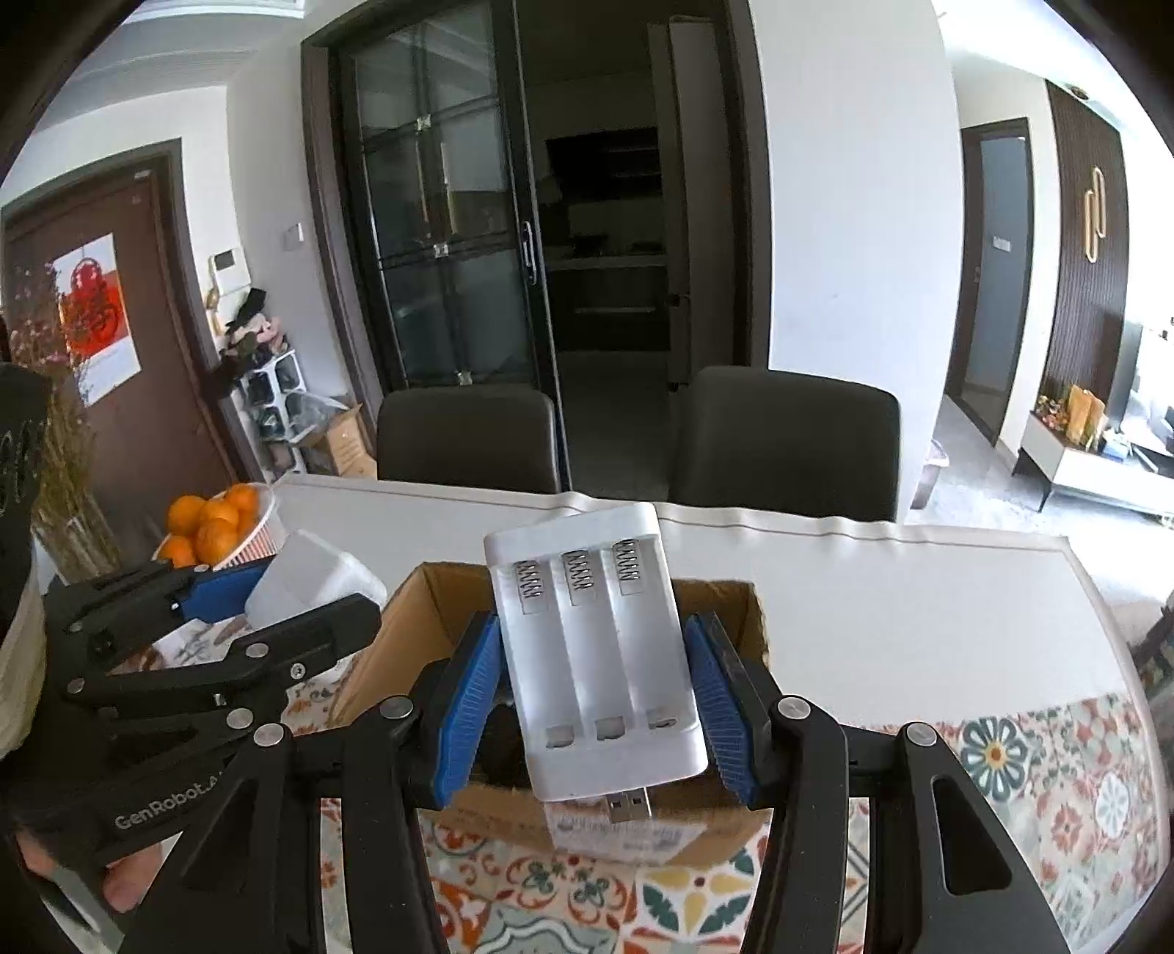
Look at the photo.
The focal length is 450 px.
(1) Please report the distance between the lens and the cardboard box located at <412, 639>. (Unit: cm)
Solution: 29.7
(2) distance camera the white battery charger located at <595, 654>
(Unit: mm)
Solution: 112
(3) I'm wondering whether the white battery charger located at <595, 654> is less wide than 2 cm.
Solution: No
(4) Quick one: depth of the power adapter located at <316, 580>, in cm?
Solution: 12.7
